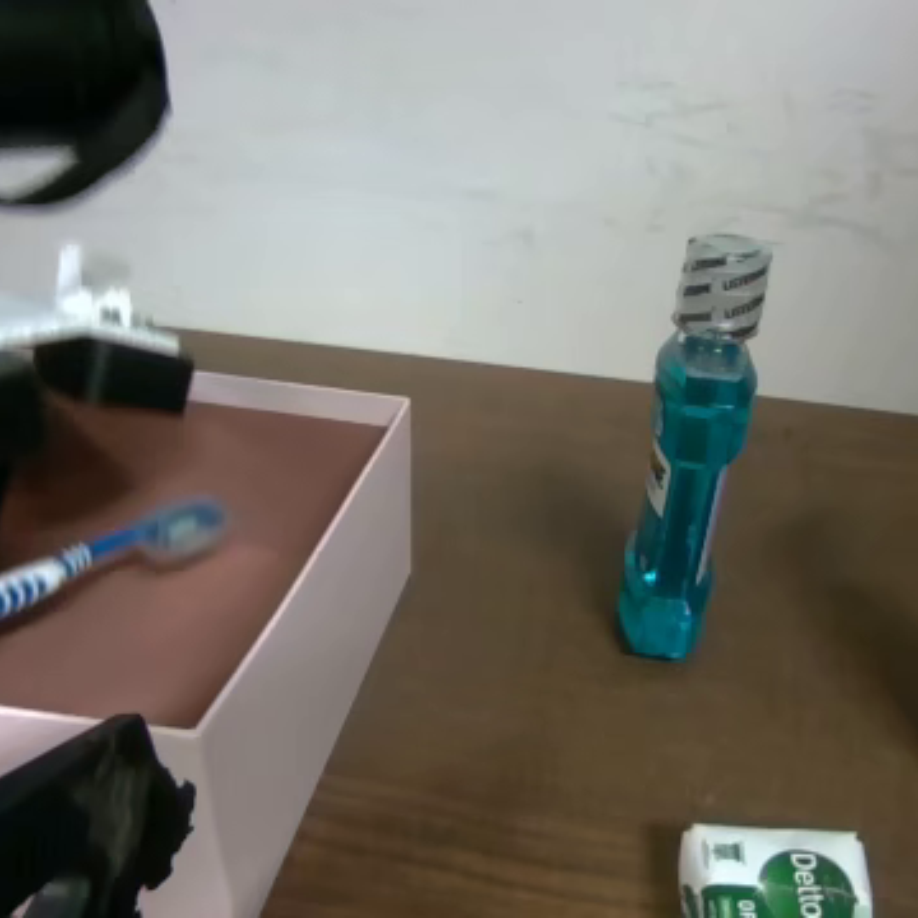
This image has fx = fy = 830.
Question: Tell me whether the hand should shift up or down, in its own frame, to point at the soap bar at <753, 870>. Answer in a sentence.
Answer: For pointing at the soap bar at <753, 870>, the required vertical shift in the tool frame is down.

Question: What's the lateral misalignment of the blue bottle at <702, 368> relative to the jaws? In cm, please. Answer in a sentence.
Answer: The side-to-side move that centers the gripper on the blue bottle at <702, 368> is 5.1 cm right.

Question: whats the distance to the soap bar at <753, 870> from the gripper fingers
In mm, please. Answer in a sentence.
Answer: The separation between the fingertips and the soap bar at <753, 870> measures 179 mm.

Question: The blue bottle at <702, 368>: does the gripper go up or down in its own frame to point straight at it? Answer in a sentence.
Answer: To aim directly at the blue bottle at <702, 368>, the end effector must shift, in its own frame, down.

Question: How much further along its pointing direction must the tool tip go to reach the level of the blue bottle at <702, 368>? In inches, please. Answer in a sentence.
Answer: The approach depth from the fingertips to the blue bottle at <702, 368> is about 8.4 in.

